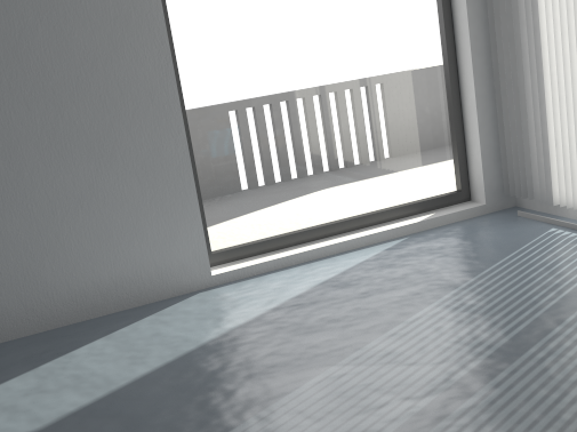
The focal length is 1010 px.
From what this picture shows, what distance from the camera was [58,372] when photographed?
761 cm

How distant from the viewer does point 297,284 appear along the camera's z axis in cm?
888

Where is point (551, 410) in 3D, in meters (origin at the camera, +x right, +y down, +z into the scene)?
(1.50, 1.11, 5.62)

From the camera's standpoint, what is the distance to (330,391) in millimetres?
6425

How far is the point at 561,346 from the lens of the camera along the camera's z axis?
6521 millimetres

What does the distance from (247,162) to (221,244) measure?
79cm

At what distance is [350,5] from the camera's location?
9.73 meters

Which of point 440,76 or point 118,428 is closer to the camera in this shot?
point 118,428

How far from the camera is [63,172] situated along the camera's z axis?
28.0ft

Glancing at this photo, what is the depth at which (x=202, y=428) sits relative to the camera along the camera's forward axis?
6.19 metres

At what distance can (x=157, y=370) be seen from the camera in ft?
24.0

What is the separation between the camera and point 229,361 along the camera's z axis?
285 inches

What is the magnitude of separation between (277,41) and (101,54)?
67.8 inches

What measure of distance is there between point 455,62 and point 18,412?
18.2 feet

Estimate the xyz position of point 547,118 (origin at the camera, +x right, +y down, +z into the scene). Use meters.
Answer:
(2.43, -0.92, 9.38)

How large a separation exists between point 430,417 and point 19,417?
279 centimetres

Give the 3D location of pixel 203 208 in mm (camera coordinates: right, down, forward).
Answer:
(-762, -62, 9422)

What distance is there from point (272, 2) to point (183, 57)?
3.23 ft

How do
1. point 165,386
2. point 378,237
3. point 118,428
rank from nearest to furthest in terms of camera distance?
1. point 118,428
2. point 165,386
3. point 378,237

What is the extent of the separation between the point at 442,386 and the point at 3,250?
400cm

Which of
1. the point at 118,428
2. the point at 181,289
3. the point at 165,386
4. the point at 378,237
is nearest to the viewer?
the point at 118,428

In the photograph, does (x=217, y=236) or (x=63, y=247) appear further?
(x=217, y=236)

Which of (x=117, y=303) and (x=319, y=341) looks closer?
(x=319, y=341)
